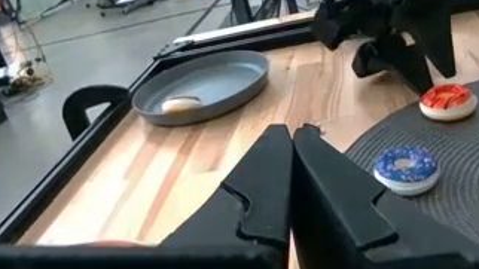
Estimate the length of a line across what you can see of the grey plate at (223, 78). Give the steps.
Actual size: about 19.6 cm
Opposite edges: (136, 111), (268, 67)
Size in pixels = sqrt((268 - 136)^2 + (111 - 67)^2) = 139 px
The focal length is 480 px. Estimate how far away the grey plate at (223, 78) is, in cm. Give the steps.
Distance from the camera = focal length * actual size / size in pixels = 480 * 19.6 / 139 = 67.7 cm
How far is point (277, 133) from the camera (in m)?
0.099
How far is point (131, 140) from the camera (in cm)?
61.8
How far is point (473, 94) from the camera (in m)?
0.463
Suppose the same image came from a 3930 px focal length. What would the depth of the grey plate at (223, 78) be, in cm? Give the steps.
Distance from the camera = focal length * actual size / size in pixels = 3930 * 19.6 / 139 = 554.2 cm
